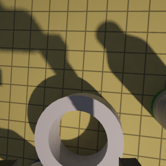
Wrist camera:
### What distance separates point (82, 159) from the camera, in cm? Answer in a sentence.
From the lens, point (82, 159) is about 27.2 centimetres away.

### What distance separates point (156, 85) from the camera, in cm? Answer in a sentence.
From the lens, point (156, 85) is about 26.6 centimetres away.

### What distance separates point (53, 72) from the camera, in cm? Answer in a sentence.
From the lens, point (53, 72) is about 28.9 centimetres away.

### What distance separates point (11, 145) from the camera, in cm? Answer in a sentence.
From the lens, point (11, 145) is about 30.4 centimetres away.

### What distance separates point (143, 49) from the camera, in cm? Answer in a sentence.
From the lens, point (143, 49) is about 26.7 centimetres away.

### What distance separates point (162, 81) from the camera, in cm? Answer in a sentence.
From the lens, point (162, 81) is about 26.4 centimetres away.

